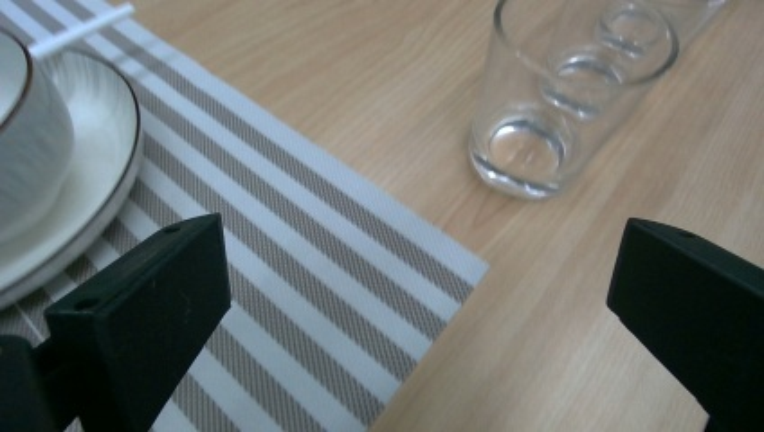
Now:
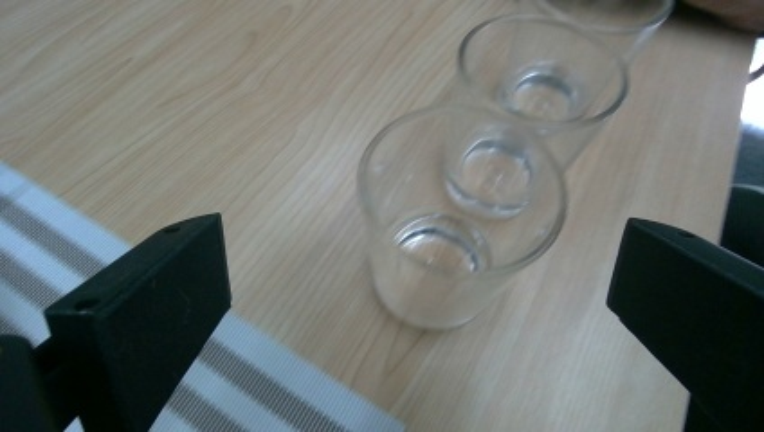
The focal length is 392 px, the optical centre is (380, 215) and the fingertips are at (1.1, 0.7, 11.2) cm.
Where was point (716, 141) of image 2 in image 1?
out of view
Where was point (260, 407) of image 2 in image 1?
[364, 234]
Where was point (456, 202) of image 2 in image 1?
[549, 102]
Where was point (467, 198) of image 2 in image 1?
[558, 102]
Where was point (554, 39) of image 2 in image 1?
out of view
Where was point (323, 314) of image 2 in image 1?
[421, 174]
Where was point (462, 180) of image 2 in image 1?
[557, 84]
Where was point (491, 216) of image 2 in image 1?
[577, 118]
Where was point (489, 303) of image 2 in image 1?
[572, 186]
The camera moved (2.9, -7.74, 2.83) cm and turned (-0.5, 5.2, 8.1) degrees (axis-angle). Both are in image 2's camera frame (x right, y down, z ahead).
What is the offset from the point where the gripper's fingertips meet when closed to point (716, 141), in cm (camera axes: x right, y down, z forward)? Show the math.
In image 1: out of view, so can't triangulate
Depth ≈ 25.7 cm
Right of the camera ≈ 22.3 cm
Down from the camera ≈ -4.9 cm
Offset = (right, down, depth) − fingertips = (22.3, -4.9, 25.7) − (1.1, 0.7, 11.2) = (21.2, -5.6, 14.5) cm
Is that point where the fingertips would close? no
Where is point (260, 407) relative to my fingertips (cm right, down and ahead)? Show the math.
In image 1: (364, 234)
Lens distortion: small
Corrected for the turn = (364, 234) rotated by (0.5, -5.2, -8.1) degrees = (331, 235)
Parallax in y = 235 − 407 = -172 px
Pixels from centre = 235 − 215 = 20 px
Depth = (focal length × move down − pixels from centre × move ahead) / parallax = (392 × (-7.74) − 20 × 2.83) / (-172) = (-3034.08 − 56.6) / (-172) = -3090.68 / (-172) = 18.0 cm
Right of the camera = (x − centre x) × depth / focal length = (260 − 380) × 18.0 / 392 = -5.5 cm
Down from the camera = (y − centre y) × depth / focal length = (407 − 215) × 18.0 / 392 = 8.8 cm
Offset = (right, down, depth) − fingertips = (-5.5, 8.8, 18.0) − (1.1, 0.7, 11.2) = (-6.6, 8.1, 6.8) cm
Is that point where the fingertips would close? no
